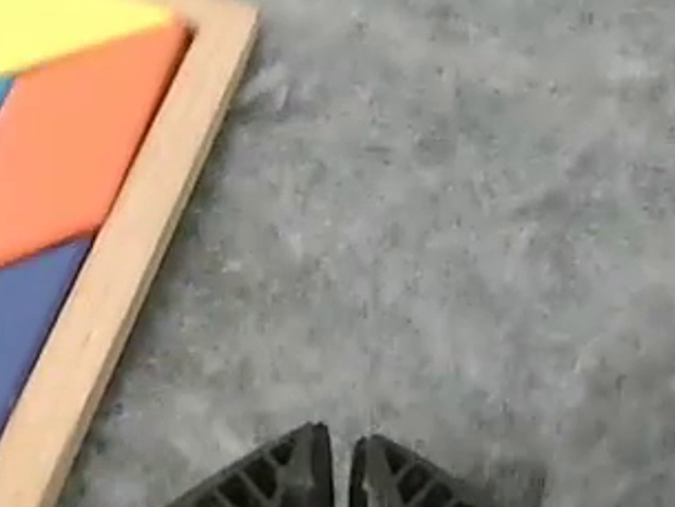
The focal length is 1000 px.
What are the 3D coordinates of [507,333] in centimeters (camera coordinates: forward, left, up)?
(19.0, -3.2, -1.5)

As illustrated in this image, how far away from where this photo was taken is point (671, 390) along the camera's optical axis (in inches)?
7.36

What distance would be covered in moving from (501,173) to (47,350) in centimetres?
9.5

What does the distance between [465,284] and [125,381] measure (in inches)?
2.61

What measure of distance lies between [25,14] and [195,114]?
3.9 cm

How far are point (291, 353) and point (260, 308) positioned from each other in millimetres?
10

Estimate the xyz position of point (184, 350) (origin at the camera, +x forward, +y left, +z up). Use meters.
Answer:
(0.180, 0.027, -0.017)

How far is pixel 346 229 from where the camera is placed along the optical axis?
0.641ft

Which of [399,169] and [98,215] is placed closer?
[98,215]

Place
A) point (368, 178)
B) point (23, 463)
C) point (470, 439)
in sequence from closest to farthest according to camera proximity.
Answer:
point (23, 463), point (470, 439), point (368, 178)

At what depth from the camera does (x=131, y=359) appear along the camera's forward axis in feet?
0.58

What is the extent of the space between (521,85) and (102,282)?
3.90 inches

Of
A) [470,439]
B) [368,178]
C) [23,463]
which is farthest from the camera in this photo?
[368,178]

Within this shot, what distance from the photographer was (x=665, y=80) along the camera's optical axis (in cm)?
22.2

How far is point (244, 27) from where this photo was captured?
8.05 inches

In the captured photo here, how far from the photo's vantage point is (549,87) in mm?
217

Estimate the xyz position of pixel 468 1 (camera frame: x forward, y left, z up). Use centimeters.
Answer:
(22.6, -2.9, 5.7)

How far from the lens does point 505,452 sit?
17.9 cm

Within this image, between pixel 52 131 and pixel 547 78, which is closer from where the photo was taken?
pixel 52 131

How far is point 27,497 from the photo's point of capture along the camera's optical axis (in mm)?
157

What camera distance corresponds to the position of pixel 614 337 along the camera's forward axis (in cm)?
19.1

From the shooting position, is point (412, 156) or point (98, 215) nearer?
point (98, 215)
